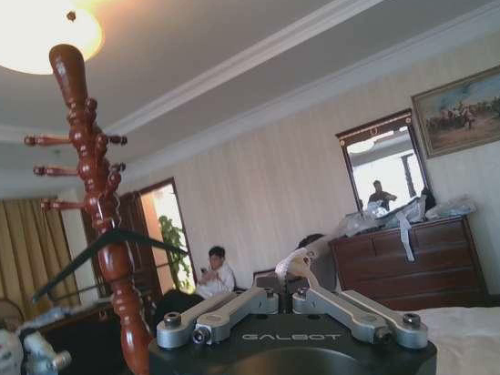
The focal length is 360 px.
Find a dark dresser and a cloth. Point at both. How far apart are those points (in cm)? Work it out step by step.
Dark dresser: at (373, 267), depth ~ 315.2 cm
Cloth: at (224, 282), depth ~ 441.1 cm
Gap across the image ~ 151.0 cm
Depth gap = 441.1 - 315.2 = 125.9 cm
Total distance = sqrt(gap across the image**2 + depth gap**2) = sqrt(151.0**2 + 125.9**2) = 196.6 cm
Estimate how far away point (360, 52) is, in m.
3.281
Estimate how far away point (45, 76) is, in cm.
263.8
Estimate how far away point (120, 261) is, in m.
0.938
